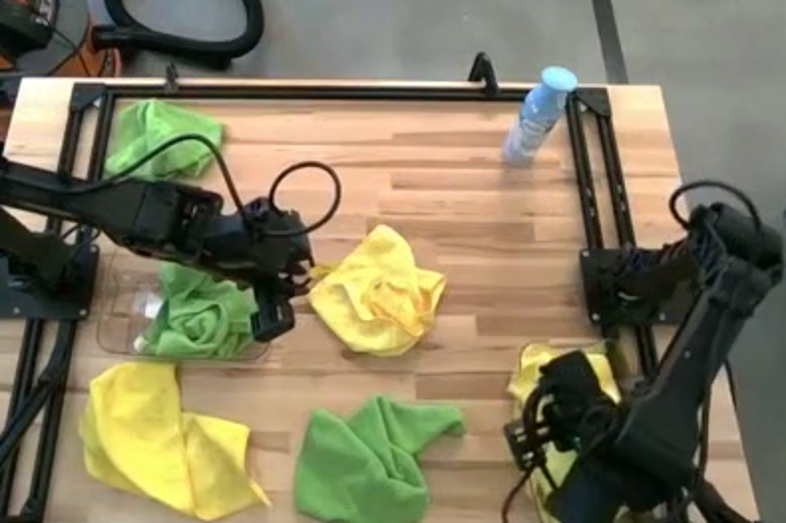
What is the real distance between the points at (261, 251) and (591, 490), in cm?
39.9
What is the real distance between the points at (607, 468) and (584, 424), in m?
0.076
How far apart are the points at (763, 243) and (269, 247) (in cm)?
50.5
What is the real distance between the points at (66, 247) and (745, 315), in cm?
84.8
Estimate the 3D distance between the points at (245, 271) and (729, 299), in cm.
49.0
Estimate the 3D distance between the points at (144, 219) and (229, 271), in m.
0.127
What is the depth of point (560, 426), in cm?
73.9
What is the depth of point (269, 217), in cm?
65.5
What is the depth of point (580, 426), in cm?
68.5
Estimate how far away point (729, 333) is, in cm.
58.3
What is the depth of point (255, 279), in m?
0.748
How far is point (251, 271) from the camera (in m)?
0.736
